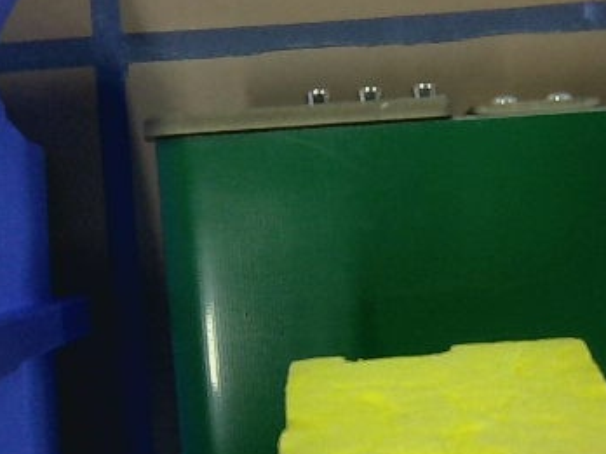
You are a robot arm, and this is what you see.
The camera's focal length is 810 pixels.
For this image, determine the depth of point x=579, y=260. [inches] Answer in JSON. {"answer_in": 8.1}
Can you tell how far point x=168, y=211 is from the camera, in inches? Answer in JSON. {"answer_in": 8.6}
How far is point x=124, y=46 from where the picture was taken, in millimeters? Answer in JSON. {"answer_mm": 288}
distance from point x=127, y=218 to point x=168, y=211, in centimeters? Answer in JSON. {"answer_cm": 7.7}
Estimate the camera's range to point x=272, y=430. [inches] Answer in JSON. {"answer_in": 8.5}
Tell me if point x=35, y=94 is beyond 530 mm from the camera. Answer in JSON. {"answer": false}
